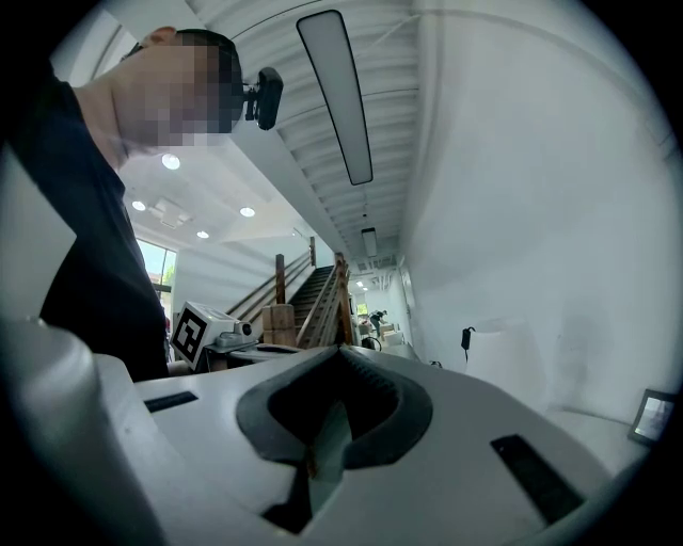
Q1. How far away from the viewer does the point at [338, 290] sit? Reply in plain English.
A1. The distance between the lens and the point at [338, 290] is 3.01 m.

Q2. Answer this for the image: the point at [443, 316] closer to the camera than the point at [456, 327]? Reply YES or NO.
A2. NO

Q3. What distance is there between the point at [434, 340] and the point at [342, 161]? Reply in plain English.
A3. The direct distance between the point at [434, 340] and the point at [342, 161] works out to 2.28 m.

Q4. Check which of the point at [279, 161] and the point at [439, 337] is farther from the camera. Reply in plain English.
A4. In this photo, of the point at [279, 161] and the point at [439, 337], the more distant one is the point at [439, 337].

